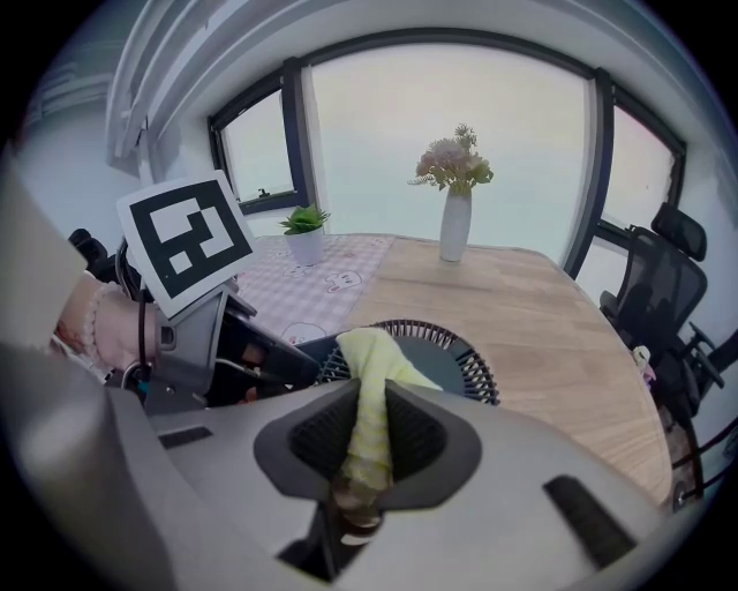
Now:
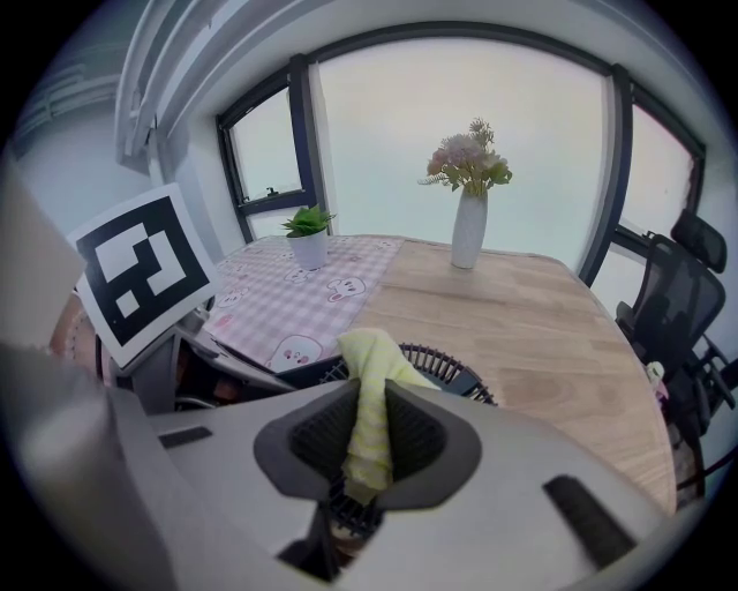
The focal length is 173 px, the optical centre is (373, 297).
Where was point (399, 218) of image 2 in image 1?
[389, 218]
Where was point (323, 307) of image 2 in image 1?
[323, 298]
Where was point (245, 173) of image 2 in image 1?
[236, 175]
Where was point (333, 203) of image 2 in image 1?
[325, 204]
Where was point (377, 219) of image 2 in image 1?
[368, 219]
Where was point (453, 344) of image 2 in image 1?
[444, 324]
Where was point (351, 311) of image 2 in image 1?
[349, 300]
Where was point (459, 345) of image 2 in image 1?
[449, 325]
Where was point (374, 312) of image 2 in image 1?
[371, 300]
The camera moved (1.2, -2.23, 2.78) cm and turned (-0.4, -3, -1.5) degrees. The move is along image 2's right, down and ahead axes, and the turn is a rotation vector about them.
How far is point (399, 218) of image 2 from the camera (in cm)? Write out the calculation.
In image 1: (389, 218)
Lens distortion: small
Corrected for the turn = (389, 218) rotated by (0.4, 3, 1.5) degrees = (400, 217)
Parallax in x = 400 - 399 = 1 px, too small to triangulate
Estimated depth ~ 96.7 cm
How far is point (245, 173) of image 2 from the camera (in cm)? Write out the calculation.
In image 1: (236, 175)
Lens distortion: too large to triangulate
Estimated depth ~ 109.0 cm
